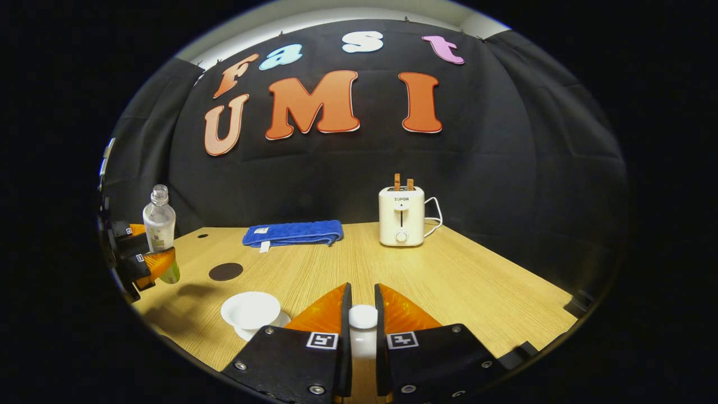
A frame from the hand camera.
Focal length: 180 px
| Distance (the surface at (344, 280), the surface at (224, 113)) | 94 centimetres |
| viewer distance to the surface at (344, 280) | 33 centimetres |
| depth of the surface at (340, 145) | 63 centimetres |
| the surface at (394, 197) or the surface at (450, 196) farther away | the surface at (450, 196) |
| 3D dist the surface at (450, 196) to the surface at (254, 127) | 89 centimetres |
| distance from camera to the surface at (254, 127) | 60 centimetres |
